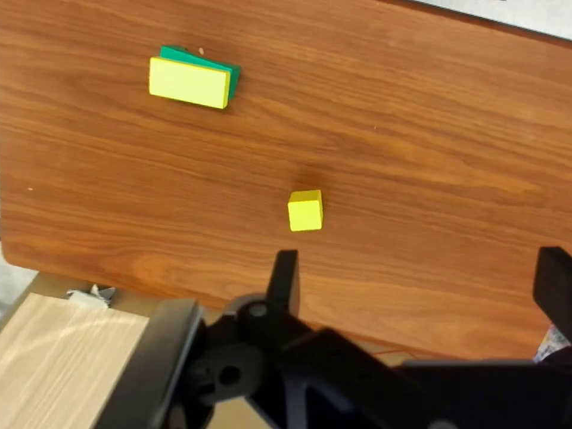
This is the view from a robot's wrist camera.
What would you say the width of the yellow block near (193,84) is? In reality, the yellow block near (193,84) is 28 mm wide.
how long is the thing, the yellow block near (193,84) The object referred to as the yellow block near (193,84) is roughly 62 mm long.
Camera-to-yellow block near (193,84) range? Judging by eye, the yellow block near (193,84) is 345 mm from the camera.
